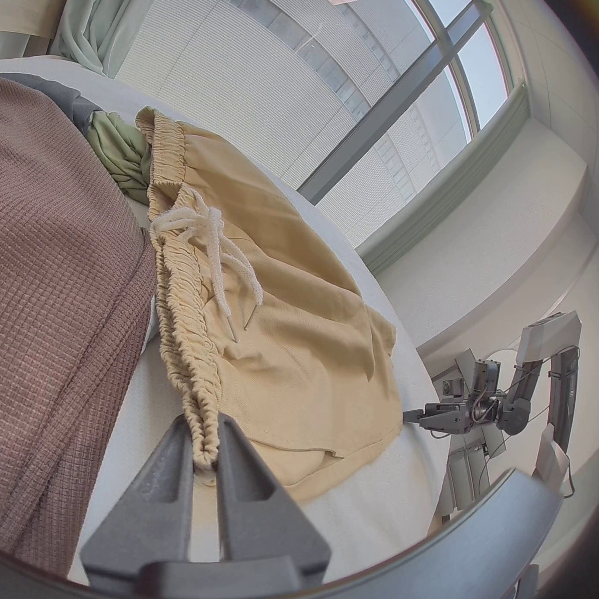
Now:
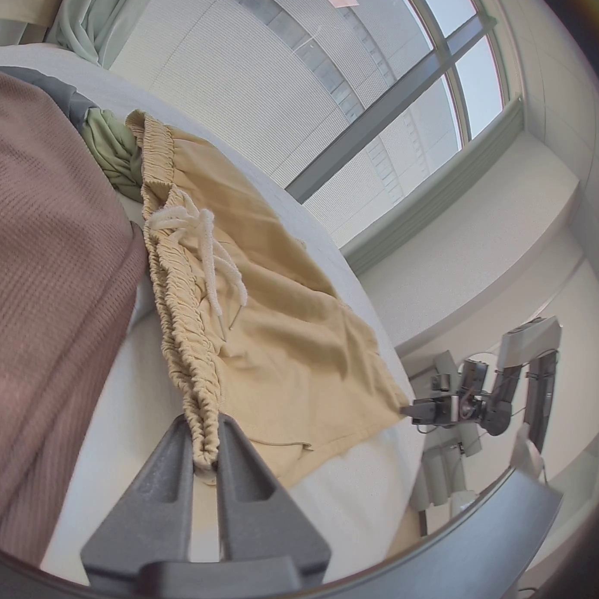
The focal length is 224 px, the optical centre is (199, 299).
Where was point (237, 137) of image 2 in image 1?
[245, 141]
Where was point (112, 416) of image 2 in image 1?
[127, 449]
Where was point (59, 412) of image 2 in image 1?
[64, 452]
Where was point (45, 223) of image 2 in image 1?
[44, 230]
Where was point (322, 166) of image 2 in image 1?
[332, 166]
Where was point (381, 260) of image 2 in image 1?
[397, 260]
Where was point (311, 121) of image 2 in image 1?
[319, 121]
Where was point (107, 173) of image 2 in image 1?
[115, 177]
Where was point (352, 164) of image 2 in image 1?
[362, 163]
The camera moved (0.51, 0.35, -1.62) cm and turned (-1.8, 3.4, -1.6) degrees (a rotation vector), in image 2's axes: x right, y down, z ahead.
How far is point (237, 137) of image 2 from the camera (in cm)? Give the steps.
Same point in image 1: (245, 141)
Lens distortion: too large to triangulate
Depth by eye ≈ 107.6 cm
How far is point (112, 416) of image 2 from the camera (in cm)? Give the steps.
Same point in image 1: (127, 449)
Lens distortion: too large to triangulate
Depth by eye ≈ 10.0 cm
